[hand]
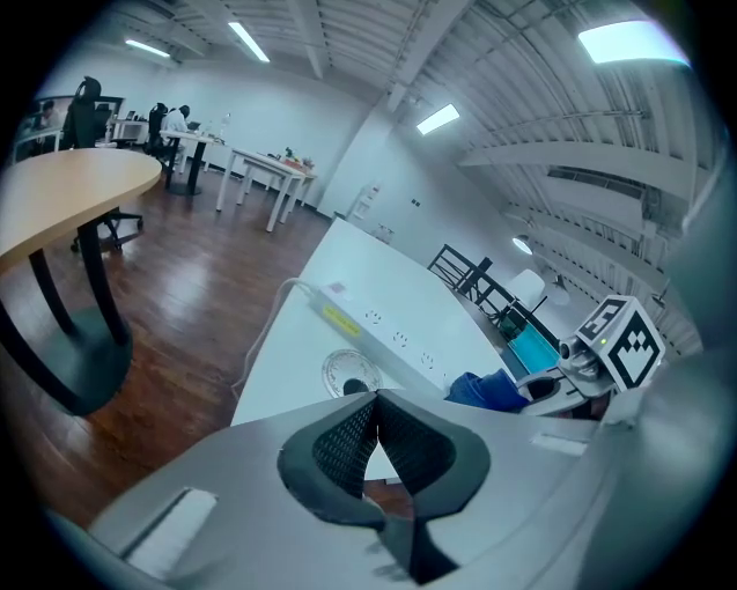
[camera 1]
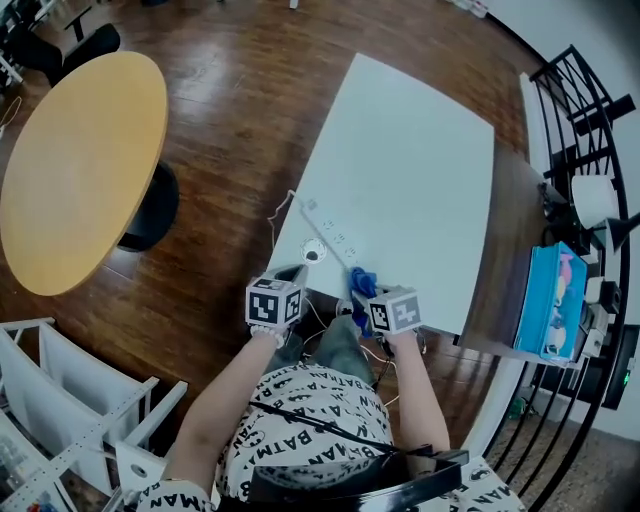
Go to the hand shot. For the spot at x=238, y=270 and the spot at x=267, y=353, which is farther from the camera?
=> the spot at x=238, y=270
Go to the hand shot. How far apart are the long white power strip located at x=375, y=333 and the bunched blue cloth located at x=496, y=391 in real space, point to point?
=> around 130 millimetres
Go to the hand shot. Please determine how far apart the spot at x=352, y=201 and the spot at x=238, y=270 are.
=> around 2647 millimetres
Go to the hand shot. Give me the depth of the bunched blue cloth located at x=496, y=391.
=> around 121 millimetres
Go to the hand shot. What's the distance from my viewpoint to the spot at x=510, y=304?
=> around 798 millimetres
